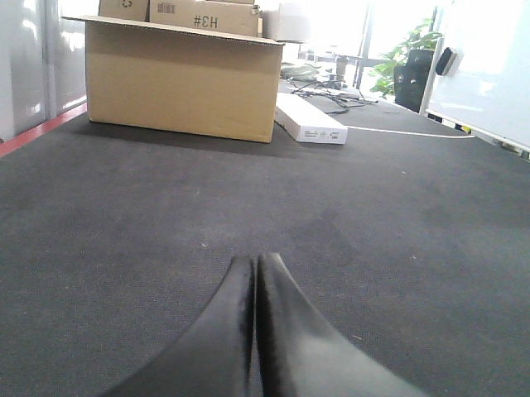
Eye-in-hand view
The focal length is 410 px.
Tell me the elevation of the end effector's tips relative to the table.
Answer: ~0.18 m
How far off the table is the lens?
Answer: ~0.25 m
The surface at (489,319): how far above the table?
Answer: ~0.00 m
